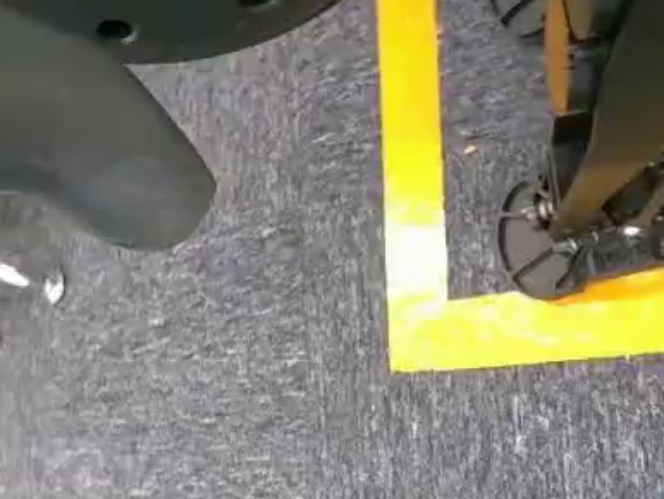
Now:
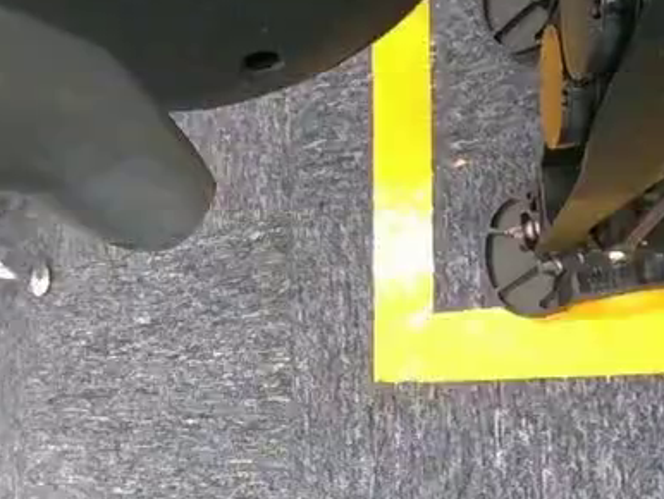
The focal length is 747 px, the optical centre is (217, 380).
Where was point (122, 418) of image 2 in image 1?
[139, 420]
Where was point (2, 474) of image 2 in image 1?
[21, 480]
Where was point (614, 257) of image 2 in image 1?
[630, 232]
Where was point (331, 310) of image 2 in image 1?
[344, 303]
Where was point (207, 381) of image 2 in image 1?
[221, 379]
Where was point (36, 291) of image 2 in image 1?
[51, 298]
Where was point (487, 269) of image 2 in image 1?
[501, 254]
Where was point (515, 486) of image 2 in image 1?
[536, 471]
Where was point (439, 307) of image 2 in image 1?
[453, 294]
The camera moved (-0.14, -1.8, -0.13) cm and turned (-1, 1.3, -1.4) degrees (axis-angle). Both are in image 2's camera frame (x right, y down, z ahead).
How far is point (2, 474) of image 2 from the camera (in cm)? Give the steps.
In image 1: (21, 480)
Lens distortion: small
With the camera's turn undone = (21, 480) rotated by (1, -1.3, 1.4) degrees = (1, 462)
Shift in y = 462 − 474 = -12 px
Pixels from centre = 462 − 380 = 82 px
Depth = (focal length × move down − pixels from centre × move ahead) / shift = (747 × (-1.8) − 82 × (-0.13)) / (-12) = (-1344.6 − (-10.66)) / (-12) = -1333.94 / (-12) = 111.2 cm
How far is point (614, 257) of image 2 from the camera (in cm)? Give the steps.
In image 1: (630, 232)
Lens distortion: small
With the camera's turn undone = (630, 232) rotated by (1, -1.3, 1.4) degrees = (613, 230)
Shift in y = 230 − 257 = -27 px
Pixels from centre = 230 − 380 = -150 px
Depth = (focal length × move down − pixels from centre × move ahead) / shift = (747 × (-1.8) − (-150) × (-0.13)) / (-27) = (-1344.6 − 19.5) / (-27) = -1364.1 / (-27) = 50.5 cm
